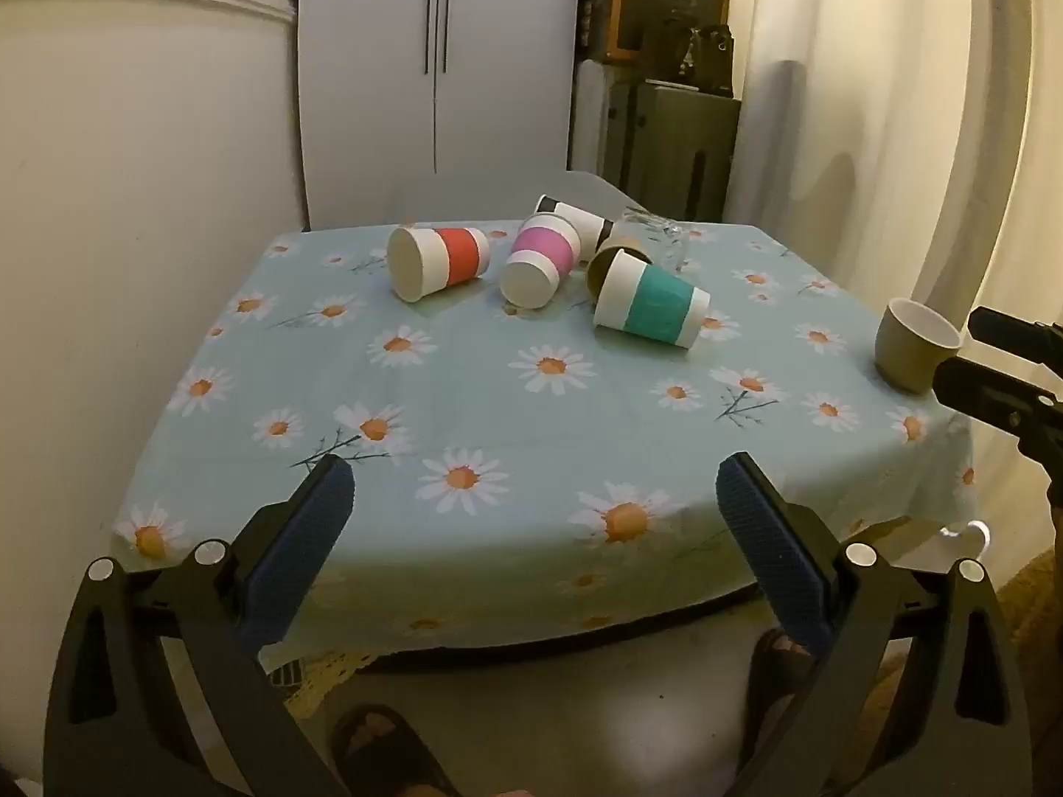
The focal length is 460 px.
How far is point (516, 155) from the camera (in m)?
1.62
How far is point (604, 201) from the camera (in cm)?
93.1
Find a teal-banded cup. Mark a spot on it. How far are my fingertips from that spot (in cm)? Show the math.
Where the fingertips would meet: pixel (539, 451), depth ~ 13.1 cm
Teal-banded cup: pixel (644, 299), depth ~ 37.8 cm
Ahead = object depth - fingertip depth = 37.8 - 13.1 = 24.7 cm
Right of the fingertips ~ 8.9 cm
Down from the fingertips ~ -6.3 cm
Straight-line distance = sqrt(ahead**2 + right**2 + down**2) = sqrt(24.7**2 + 8.9**2 + (-6.3)**2) = 27.0 cm
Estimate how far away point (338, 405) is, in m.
0.31
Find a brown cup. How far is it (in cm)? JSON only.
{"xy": [914, 339], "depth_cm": 32.8}
